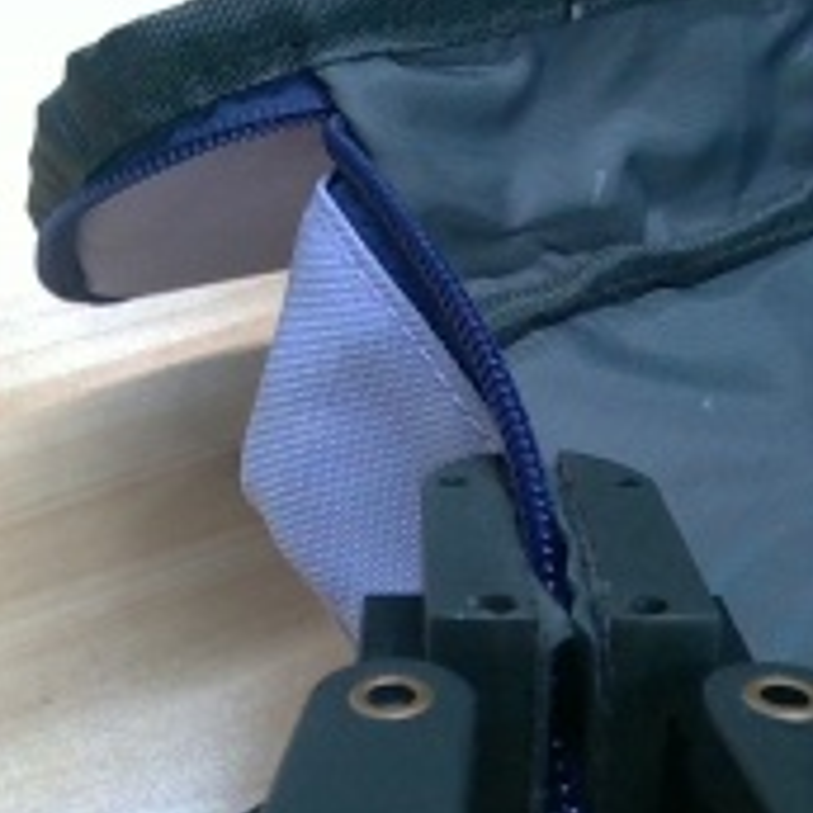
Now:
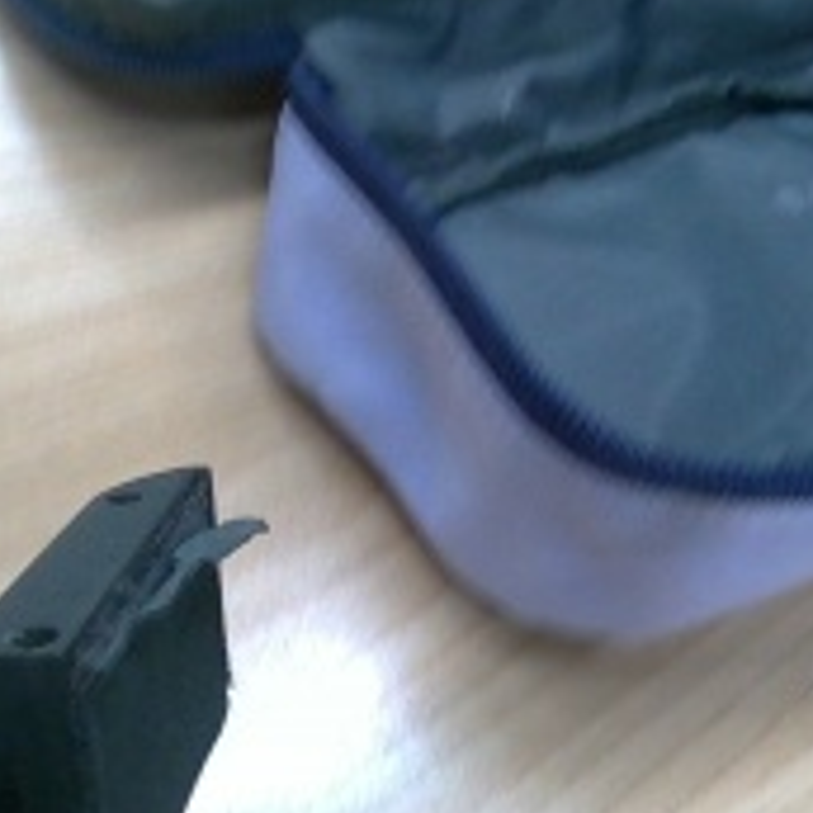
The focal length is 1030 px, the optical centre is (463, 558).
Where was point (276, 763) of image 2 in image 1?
out of view
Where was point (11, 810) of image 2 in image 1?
on the gripper
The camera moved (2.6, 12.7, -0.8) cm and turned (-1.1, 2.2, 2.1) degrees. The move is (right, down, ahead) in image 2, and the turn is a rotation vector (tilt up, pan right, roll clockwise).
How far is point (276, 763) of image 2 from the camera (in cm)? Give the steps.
Match in image 1: out of view, so can't triangulate
Estimated depth ≈ 14.2 cm
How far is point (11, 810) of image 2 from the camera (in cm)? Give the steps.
Match in image 1: it moves with the camera, so can't triangulate
Estimated depth ≈ 6.3 cm
